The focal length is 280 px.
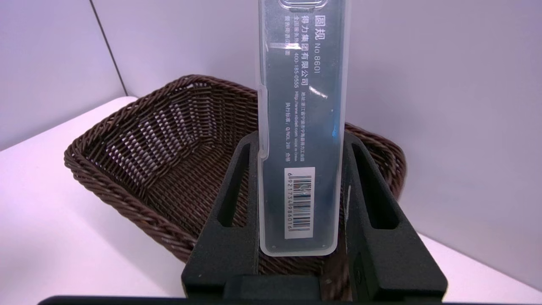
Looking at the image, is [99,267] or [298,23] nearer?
[298,23]

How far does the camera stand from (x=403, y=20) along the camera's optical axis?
21.8 centimetres

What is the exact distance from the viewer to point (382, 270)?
0.208ft

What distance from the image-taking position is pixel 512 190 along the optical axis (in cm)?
24.3

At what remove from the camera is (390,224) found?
3.19 inches

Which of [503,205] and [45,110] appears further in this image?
[45,110]

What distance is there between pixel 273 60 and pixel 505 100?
212 mm

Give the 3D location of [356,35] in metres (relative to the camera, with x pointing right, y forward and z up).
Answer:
(0.075, 0.245, 0.107)

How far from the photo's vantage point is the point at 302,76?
9.8cm

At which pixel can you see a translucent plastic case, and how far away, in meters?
[302,126], 0.103 meters

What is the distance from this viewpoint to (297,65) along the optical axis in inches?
3.81

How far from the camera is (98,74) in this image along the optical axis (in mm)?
496

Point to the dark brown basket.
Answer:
(126,139)

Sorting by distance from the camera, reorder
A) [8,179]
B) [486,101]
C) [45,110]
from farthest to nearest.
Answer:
[45,110]
[8,179]
[486,101]

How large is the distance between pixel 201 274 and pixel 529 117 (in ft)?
0.86

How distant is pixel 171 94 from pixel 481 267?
41.4 cm

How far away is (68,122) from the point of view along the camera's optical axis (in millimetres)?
476

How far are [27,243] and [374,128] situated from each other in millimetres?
400

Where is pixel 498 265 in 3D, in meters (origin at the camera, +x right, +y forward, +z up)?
(0.241, 0.291, -0.119)
